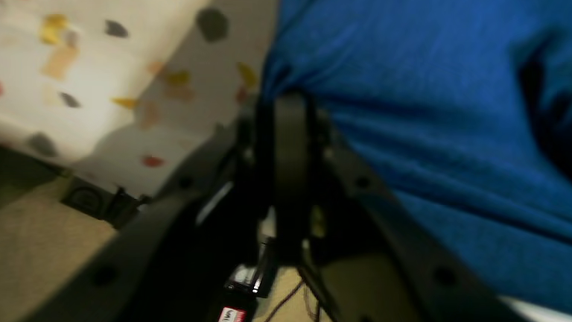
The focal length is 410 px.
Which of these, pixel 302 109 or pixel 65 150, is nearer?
pixel 302 109

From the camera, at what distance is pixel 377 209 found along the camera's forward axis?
0.260 feet

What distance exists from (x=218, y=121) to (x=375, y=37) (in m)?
0.076

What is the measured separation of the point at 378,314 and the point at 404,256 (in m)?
0.014

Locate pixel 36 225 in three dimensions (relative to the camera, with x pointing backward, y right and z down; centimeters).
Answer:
(-88.5, -55.1, 14.1)

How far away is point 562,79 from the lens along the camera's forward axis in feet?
0.627

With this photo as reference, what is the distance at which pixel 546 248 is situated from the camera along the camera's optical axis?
199mm

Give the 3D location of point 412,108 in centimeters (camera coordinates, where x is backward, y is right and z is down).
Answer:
(-17.6, 5.5, -2.3)

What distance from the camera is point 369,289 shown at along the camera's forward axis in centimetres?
7.8

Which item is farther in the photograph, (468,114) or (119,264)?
(468,114)

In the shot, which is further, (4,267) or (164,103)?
(4,267)

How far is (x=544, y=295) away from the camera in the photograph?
19.8 cm

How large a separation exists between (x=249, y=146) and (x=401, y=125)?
0.321ft

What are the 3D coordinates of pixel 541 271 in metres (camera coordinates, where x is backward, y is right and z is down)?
(-0.198, 0.123, 0.053)

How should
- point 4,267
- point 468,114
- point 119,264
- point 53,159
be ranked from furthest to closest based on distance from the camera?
point 4,267 → point 468,114 → point 53,159 → point 119,264

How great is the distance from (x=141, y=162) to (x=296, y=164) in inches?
3.46

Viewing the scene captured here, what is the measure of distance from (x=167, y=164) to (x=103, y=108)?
0.111 feet

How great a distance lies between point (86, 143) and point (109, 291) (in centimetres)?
10.9

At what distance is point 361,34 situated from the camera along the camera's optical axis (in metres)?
0.167

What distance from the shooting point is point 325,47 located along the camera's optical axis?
0.536 feet

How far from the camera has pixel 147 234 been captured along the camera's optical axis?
0.242ft

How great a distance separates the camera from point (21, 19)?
0.501 feet

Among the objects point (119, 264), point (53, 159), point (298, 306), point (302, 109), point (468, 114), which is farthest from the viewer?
point (298, 306)
